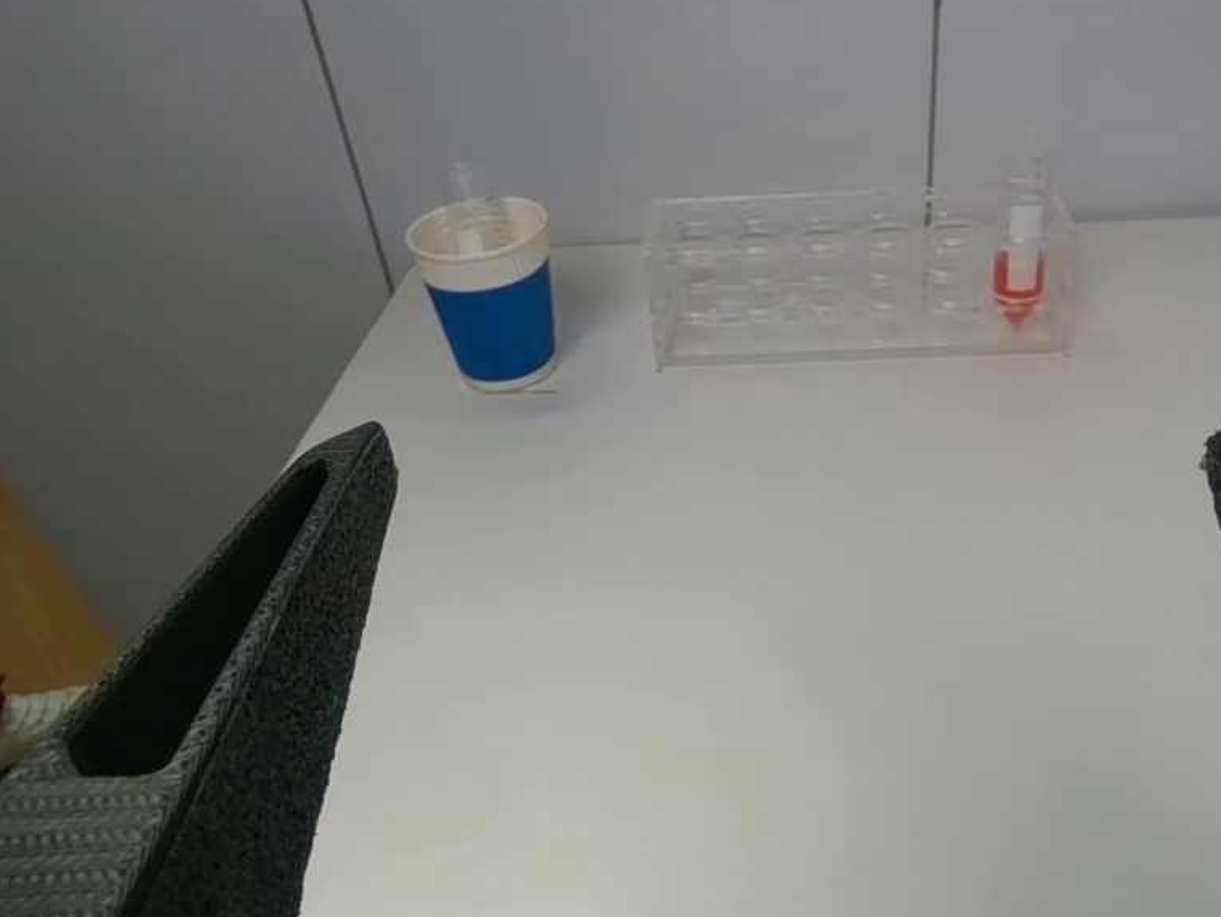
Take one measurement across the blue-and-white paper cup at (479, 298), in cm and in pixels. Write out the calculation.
Actual size ≈ 6.4 cm
Opposite edges: (434, 305), (550, 288)
Size in pixels = √((550 − 434)² + (305 − 288)²) = 117 px
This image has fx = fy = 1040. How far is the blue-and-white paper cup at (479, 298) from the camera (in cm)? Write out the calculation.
Distance from the camera = focal length × actual size ÷ size in pixels = 1040 × 6.4 ÷ 117 = 56.9 cm
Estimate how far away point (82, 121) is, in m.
0.731
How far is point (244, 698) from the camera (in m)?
0.081
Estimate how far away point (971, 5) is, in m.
0.645
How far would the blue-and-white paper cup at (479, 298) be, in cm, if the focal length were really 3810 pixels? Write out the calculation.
Distance from the camera = focal length × actual size ÷ size in pixels = 3810 × 6.4 ÷ 117 = 208.4 cm
